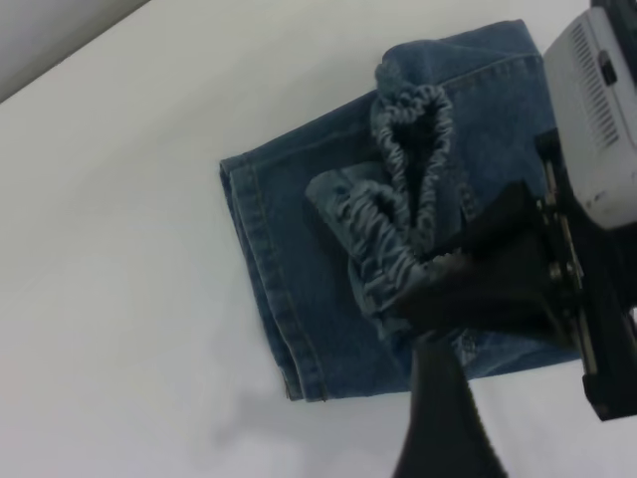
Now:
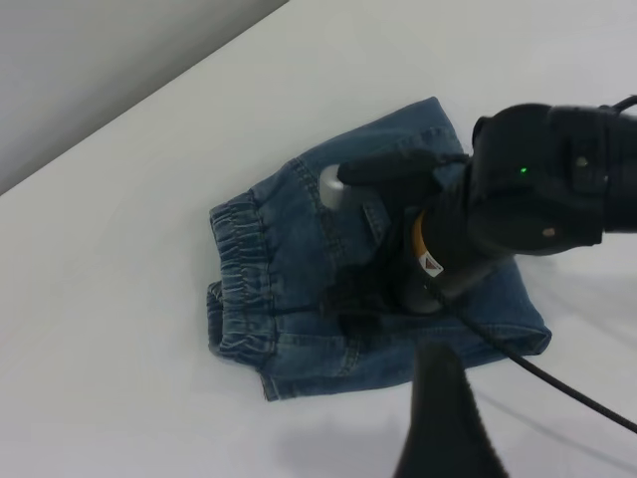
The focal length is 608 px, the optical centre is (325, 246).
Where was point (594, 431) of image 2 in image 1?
out of view
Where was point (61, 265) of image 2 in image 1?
[23, 213]
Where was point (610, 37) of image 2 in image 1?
out of view
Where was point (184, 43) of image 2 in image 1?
out of view
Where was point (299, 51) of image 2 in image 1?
out of view
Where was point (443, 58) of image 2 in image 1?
out of view
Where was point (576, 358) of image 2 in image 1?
out of view
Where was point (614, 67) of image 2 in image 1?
out of view
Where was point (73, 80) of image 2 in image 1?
out of view
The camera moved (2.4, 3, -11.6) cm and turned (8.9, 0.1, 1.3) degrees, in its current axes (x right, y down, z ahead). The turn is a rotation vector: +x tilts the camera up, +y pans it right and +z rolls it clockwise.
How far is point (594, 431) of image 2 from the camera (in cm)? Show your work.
Match in image 1: out of view, so can't triangulate
Depth by eye: about 46.6 cm
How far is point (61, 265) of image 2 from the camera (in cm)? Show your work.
Match in image 1: (23, 213)
Lens distortion: small
With the camera's turn undone = (23, 213) rotated by (-8.9, -0.1, -1.3) degrees = (21, 315)
Disparity in y = 315 - 265 = 50 px
Pixels from centre = 315 - 246 = 69 px
Depth = (focal length * move down - pixels from centre * move ahead) / disparity = (608 * 3 - 69 * (-11.6)) / 50 = (1824 - (-800.4)) / 50 = 2624.4 / 50 = 52.5 cm
